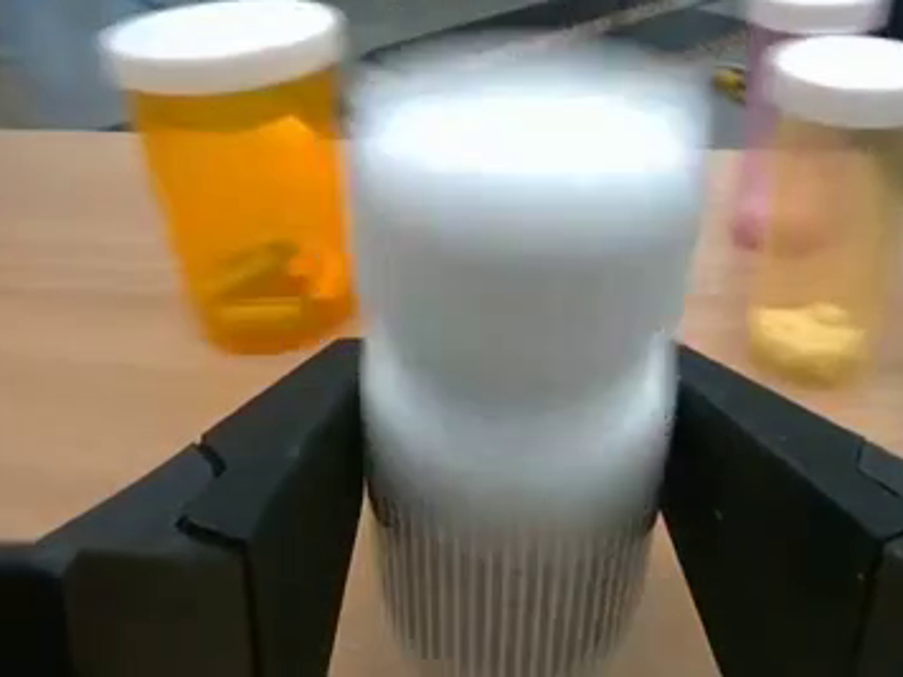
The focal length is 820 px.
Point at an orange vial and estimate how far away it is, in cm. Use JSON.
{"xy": [224, 67], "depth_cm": 14.2}
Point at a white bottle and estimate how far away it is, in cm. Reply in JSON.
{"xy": [495, 462], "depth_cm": 7.8}
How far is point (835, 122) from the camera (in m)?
0.128
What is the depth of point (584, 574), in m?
0.083
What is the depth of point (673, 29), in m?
3.300
